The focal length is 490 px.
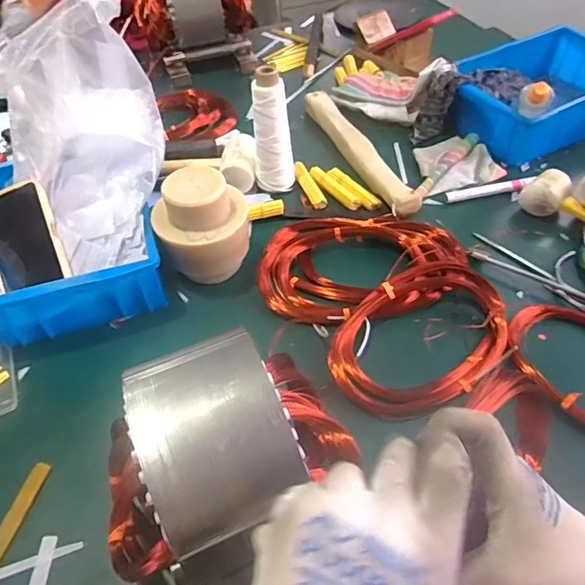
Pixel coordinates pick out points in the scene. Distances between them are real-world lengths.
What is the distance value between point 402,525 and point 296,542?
0.047 m

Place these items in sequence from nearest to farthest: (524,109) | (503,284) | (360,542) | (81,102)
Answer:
(360,542) → (81,102) → (503,284) → (524,109)

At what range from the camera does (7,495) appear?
455 millimetres

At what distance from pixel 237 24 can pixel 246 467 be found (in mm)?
959

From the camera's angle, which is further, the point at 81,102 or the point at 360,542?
the point at 81,102

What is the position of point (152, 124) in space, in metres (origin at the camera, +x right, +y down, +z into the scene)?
(-0.177, -0.213, 0.616)

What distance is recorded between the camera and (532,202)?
663 millimetres

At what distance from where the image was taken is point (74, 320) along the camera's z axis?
1.827 feet

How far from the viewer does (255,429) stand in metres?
0.290

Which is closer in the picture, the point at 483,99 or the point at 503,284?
the point at 503,284

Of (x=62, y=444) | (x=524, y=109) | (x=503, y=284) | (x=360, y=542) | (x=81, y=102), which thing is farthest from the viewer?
(x=524, y=109)

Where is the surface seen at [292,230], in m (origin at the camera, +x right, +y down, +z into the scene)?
(0.000, -0.083, 0.643)

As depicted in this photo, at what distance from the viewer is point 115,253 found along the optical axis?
56.6 cm

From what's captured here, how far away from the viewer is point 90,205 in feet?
1.941

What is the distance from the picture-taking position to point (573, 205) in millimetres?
650

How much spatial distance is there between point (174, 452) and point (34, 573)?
250 mm

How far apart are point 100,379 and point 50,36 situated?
0.369 metres

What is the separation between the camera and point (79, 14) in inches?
19.87

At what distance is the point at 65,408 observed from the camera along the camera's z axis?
512 mm

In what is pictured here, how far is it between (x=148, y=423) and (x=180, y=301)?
0.330m

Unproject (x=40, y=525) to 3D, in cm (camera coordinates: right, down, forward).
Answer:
(-22.8, 21.1, 43.9)

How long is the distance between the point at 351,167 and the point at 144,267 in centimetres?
39.4

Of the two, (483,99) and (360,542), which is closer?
(360,542)
